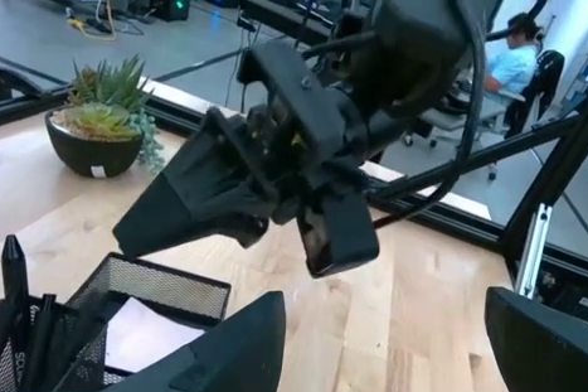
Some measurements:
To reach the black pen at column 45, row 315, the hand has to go left.
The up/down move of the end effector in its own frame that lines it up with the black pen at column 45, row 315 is 5.8cm down.
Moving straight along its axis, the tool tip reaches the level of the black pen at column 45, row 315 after 8.5cm.
